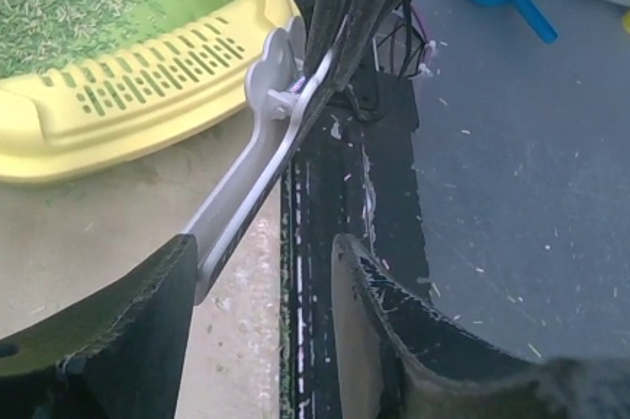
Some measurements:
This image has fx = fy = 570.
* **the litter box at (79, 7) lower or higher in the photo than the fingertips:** Higher
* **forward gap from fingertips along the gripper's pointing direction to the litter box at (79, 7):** 32.4 centimetres
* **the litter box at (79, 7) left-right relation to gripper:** Left
